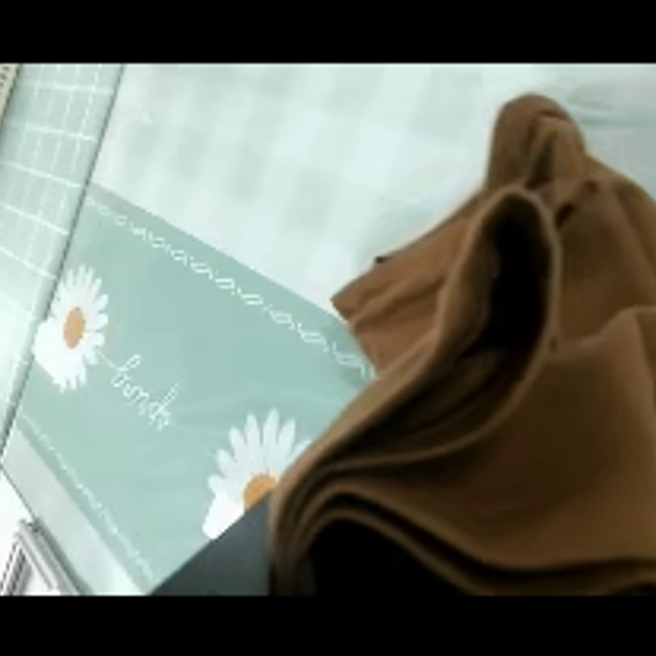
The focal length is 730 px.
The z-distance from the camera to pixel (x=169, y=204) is 613 mm.
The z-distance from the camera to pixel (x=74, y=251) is 727 mm.
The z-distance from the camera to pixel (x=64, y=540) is 655 mm.
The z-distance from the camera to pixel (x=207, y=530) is 519 mm.
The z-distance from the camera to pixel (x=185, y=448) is 554 mm.
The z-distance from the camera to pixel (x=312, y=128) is 500 mm.
